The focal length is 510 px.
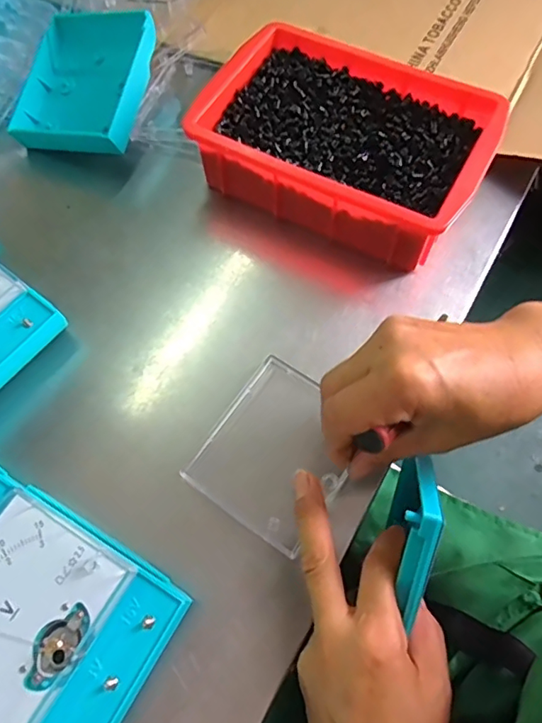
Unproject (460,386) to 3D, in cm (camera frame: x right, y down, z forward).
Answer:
(8.5, 1.1, 23.0)

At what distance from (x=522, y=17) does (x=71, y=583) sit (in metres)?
0.583

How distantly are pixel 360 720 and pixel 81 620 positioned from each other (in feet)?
0.466

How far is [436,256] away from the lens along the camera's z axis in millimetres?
383

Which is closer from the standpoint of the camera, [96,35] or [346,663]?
[346,663]

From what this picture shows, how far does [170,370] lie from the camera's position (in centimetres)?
34.7

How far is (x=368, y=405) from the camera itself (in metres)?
0.236

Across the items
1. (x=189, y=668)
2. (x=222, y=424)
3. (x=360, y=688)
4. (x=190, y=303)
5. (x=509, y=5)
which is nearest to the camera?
(x=360, y=688)

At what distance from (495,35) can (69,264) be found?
424mm

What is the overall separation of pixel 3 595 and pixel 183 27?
47.8 cm

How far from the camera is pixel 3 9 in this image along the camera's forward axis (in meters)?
0.483

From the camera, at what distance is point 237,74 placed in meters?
0.389

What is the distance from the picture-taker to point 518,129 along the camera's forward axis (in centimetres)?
39.9

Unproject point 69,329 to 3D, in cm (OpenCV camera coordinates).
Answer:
(-14.5, -2.3, 36.8)

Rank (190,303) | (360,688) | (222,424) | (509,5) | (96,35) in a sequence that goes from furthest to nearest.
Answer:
(509,5) > (96,35) > (190,303) > (222,424) > (360,688)

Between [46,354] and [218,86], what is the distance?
23.3cm

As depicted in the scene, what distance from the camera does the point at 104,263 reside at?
389 millimetres

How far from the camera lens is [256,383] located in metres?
0.337

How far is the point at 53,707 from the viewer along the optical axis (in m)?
0.241

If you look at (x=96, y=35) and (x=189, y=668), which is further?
(x=96, y=35)

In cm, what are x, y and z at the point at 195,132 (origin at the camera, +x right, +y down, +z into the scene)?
(-5.2, -16.0, 35.7)

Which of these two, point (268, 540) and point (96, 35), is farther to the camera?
point (96, 35)

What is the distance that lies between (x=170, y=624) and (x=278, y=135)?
1.083 ft
